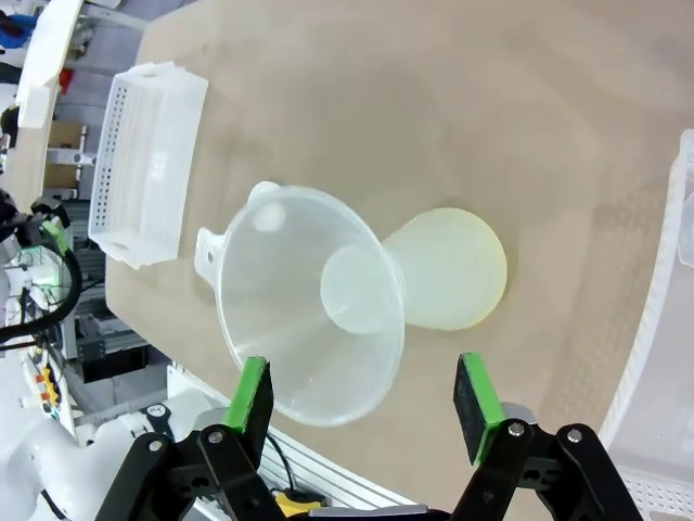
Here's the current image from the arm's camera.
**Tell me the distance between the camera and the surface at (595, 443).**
83mm

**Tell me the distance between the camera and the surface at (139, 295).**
632mm

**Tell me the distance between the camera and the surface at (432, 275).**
345mm

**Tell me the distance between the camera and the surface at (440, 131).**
337mm

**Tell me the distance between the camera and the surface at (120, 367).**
2095mm

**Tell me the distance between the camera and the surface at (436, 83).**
335mm

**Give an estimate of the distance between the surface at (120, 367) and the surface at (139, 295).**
1887mm

